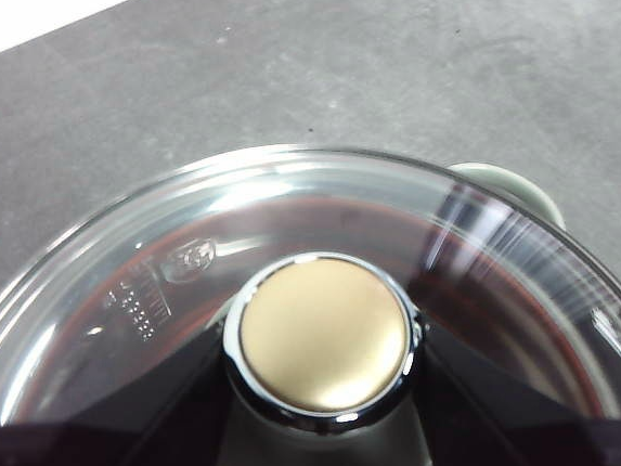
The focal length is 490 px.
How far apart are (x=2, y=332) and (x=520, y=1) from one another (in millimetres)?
624

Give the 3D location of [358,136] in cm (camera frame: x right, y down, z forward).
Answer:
(4.3, -8.8, 44.6)

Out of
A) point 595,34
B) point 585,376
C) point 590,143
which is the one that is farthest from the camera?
point 595,34

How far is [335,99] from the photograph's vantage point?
474mm

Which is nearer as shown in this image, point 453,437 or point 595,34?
point 453,437

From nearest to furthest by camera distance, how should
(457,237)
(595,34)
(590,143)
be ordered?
(457,237), (590,143), (595,34)

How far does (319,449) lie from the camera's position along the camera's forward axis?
0.102 metres

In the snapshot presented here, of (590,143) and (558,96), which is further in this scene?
(558,96)

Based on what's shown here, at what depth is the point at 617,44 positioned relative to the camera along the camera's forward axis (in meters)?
0.526

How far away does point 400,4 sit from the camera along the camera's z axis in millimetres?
577

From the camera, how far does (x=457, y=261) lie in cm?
18.3

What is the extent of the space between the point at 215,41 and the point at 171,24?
59 mm

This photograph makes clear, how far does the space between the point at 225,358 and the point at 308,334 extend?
0.79 inches

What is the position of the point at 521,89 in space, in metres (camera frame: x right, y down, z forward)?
(0.209, -0.142, 0.484)

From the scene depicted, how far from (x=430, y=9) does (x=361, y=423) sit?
578 mm

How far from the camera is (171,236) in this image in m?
0.189

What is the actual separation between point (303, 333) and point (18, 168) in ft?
1.339

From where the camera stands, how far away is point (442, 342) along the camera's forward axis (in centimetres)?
10.9

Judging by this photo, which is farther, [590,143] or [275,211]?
[590,143]

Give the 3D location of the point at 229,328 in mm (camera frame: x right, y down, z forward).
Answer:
(-17, 20, 104)

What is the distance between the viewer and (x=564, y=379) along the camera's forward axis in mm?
160

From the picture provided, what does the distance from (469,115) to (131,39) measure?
35.9 cm

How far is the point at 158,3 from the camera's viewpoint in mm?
570
